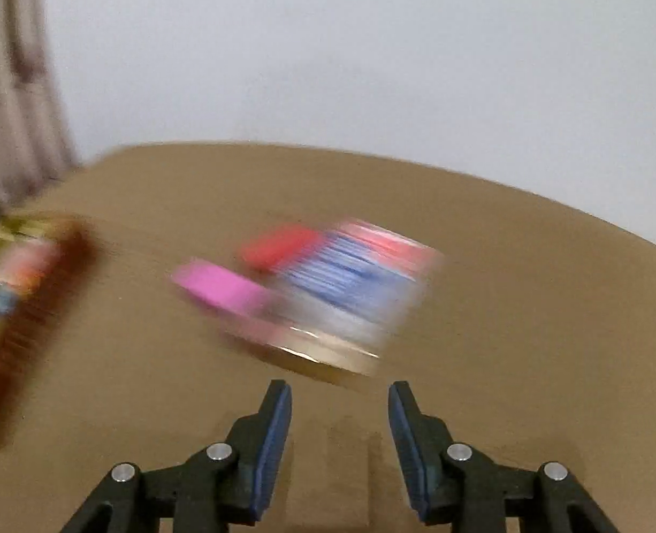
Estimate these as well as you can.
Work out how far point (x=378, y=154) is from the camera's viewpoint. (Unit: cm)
About 44.1 cm

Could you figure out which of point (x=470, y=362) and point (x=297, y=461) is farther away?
Point (x=470, y=362)

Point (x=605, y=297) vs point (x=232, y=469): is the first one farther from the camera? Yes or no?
Yes

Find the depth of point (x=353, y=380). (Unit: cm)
About 18.9 cm

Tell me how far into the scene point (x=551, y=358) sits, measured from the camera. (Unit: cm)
About 19.8 cm

